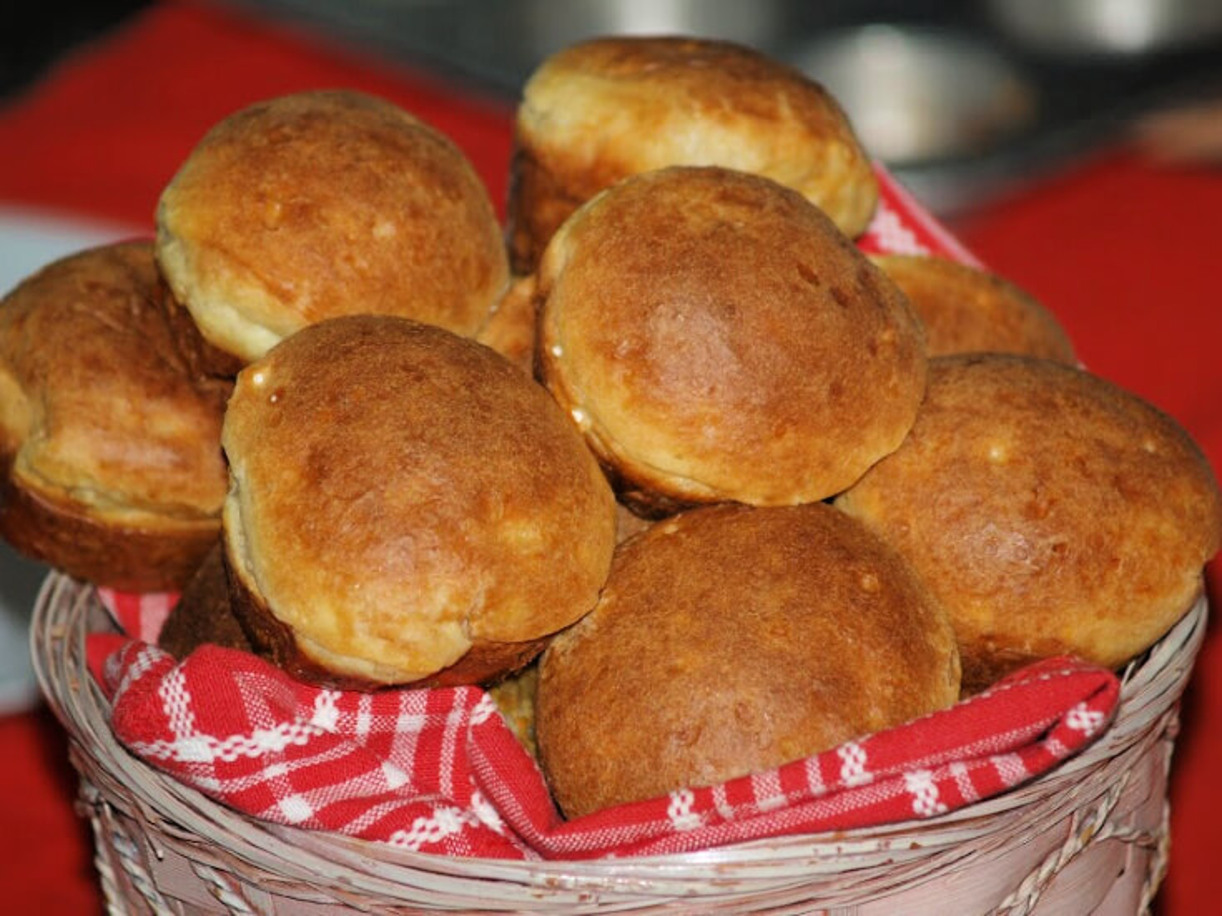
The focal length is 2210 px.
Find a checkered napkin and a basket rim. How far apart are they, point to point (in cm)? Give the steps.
Checkered napkin: pixel (504, 785), depth: about 44.3 cm
Basket rim: pixel (579, 880), depth: about 40.9 cm
Offset across the image: about 2.0 cm
Depth offset = 44.3 - 40.9 = 3.4 cm
Total distance = sqrt(offset across the image^2 + depth offset^2) = sqrt(2.0^2 + 3.4^2) = 3.9 cm
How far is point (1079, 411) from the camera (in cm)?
48.1
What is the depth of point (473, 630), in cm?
43.5
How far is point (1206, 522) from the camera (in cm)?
47.8
